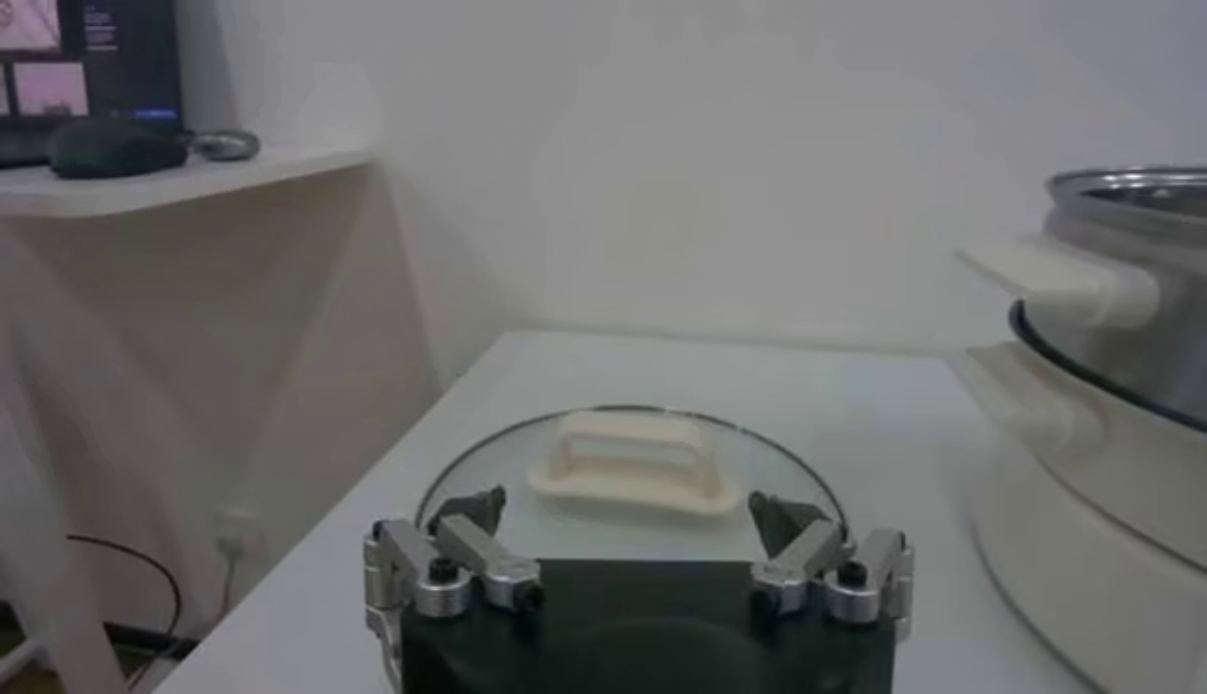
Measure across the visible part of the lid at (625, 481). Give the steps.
Actual size ≈ 27.9 cm
Opposite edges: (439, 479), (827, 485)
Apparent size = √((827 - 439)² + (485 - 479)²) = 388 px
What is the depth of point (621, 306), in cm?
70.4
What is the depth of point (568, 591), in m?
0.153
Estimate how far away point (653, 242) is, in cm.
67.3
